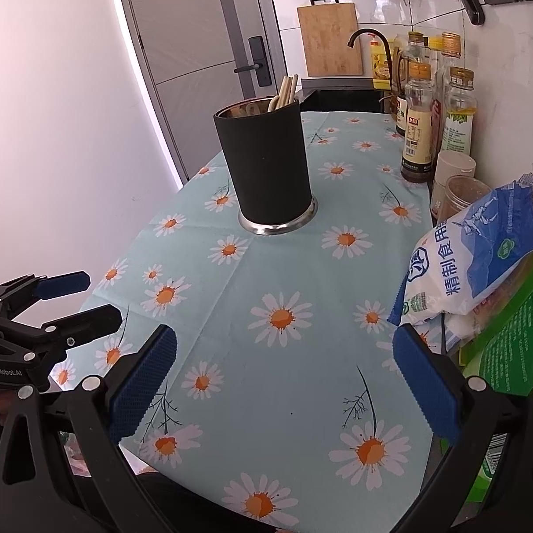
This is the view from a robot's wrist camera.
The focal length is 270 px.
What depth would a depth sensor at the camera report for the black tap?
75.1 cm.
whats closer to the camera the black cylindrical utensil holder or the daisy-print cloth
The daisy-print cloth.
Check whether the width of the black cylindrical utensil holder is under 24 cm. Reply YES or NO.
YES.
